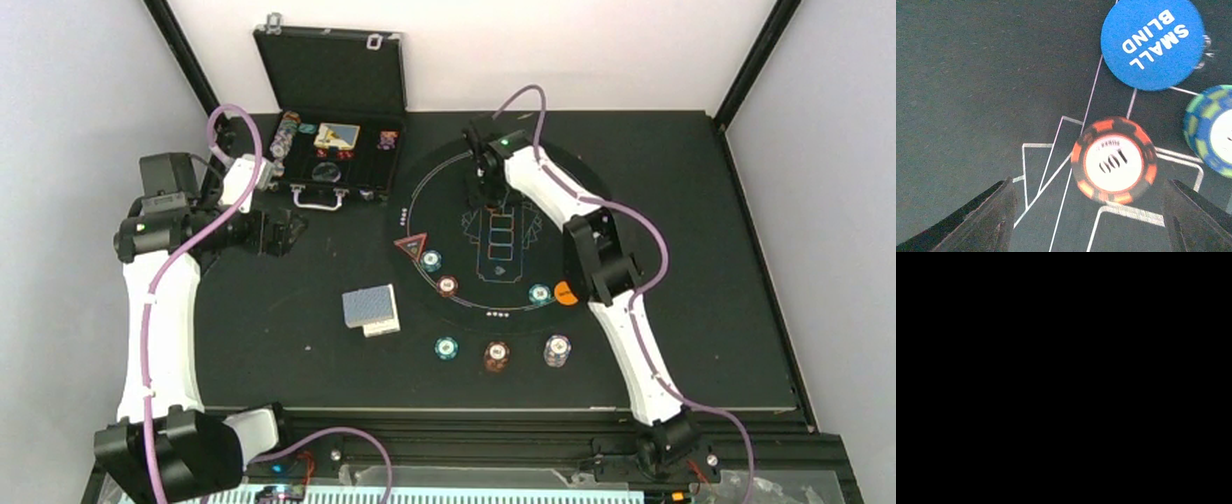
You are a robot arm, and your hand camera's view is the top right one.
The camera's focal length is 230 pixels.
left or right of the jaws: the blue-green chip @ [1230, 131]
1. right 2. left
Answer: 1. right
Give the straight-line distance between the blue SMALL BLIND disc @ [1153, 39] and the tool tip.
1. 16 cm 2. 8 cm 3. 34 cm
Answer: 2. 8 cm
How much more must the gripper move forward for its fingers to be level with the blue-green chip @ [1230, 131]?
1. 4 cm 2. 1 cm 3. 6 cm 4. 2 cm
Answer: 4. 2 cm
Per the end effector's camera, does it need to go up or down to point at the blue-green chip @ [1230, 131]?
1. up 2. down
Answer: 1. up
